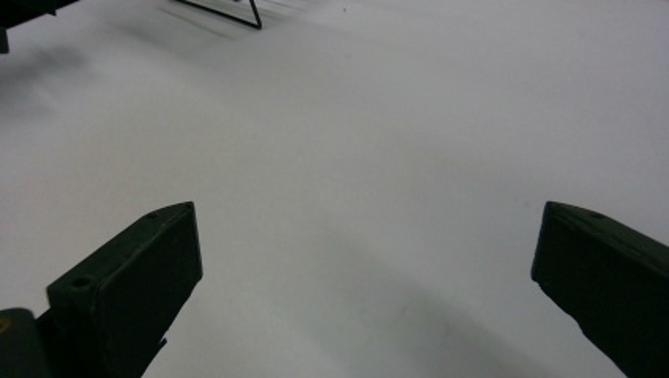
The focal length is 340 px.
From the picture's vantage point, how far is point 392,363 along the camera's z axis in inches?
5.10

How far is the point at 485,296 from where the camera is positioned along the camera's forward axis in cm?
14.0

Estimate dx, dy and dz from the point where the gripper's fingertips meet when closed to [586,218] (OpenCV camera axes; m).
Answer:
(0.047, 0.000, -0.037)

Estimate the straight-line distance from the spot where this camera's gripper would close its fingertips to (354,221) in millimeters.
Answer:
63

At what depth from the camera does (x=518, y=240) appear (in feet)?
0.504

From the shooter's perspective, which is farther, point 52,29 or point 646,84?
point 52,29

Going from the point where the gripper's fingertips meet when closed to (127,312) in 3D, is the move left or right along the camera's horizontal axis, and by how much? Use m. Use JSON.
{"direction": "left", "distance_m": 0.047}

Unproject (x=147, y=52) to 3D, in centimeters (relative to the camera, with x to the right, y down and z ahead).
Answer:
(-18.9, -13.8, 34.5)

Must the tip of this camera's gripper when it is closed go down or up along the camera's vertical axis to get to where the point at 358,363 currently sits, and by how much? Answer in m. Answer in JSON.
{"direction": "down", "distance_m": 0.061}

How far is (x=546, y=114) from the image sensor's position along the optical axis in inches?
7.94

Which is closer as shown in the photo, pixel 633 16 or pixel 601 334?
pixel 601 334

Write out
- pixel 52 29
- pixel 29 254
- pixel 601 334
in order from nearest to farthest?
pixel 601 334 → pixel 29 254 → pixel 52 29

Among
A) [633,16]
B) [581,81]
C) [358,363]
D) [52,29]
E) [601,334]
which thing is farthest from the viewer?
[52,29]

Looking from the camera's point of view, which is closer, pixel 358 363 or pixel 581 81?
pixel 358 363

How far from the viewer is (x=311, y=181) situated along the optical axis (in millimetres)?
196

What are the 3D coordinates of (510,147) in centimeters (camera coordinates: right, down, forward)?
(9.8, -2.3, 18.9)

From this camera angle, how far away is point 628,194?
16.0cm

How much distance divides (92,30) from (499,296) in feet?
1.672

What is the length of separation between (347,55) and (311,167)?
125mm

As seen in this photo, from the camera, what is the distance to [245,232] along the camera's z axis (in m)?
0.180

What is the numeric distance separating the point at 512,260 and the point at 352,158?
0.325ft

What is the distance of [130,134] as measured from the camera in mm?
255

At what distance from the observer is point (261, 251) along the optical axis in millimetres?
171

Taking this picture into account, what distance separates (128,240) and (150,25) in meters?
0.414

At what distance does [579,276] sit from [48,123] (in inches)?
14.49

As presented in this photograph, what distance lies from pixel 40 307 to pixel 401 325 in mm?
176

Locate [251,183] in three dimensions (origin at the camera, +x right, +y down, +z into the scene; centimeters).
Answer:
(-4.8, -0.3, 20.3)
